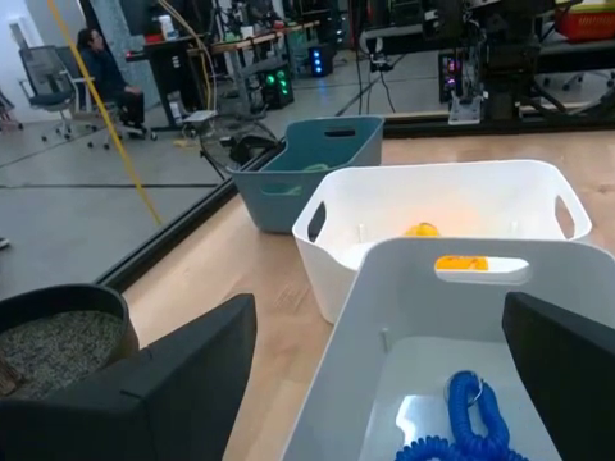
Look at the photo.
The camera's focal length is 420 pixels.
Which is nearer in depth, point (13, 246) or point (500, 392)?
Point (500, 392)
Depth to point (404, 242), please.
10.2 inches
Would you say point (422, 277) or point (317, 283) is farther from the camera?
Point (317, 283)
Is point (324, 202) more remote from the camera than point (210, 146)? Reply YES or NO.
NO
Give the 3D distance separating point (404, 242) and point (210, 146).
104.8 inches
